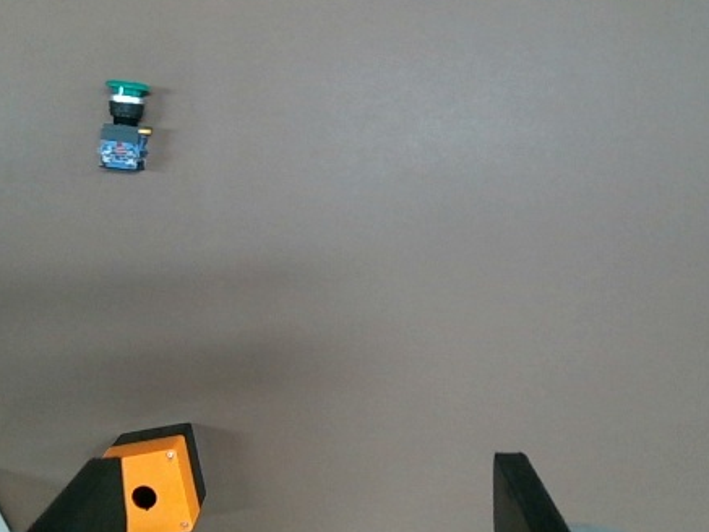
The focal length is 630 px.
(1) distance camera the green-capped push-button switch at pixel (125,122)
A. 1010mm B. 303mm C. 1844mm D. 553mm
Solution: D.
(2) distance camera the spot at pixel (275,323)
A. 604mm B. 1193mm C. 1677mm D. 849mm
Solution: A.
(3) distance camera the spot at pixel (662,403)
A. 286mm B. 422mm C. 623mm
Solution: C.
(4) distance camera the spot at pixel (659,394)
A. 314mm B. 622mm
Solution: B.
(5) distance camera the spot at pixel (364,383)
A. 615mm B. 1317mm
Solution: A.
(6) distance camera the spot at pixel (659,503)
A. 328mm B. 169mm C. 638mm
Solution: C.
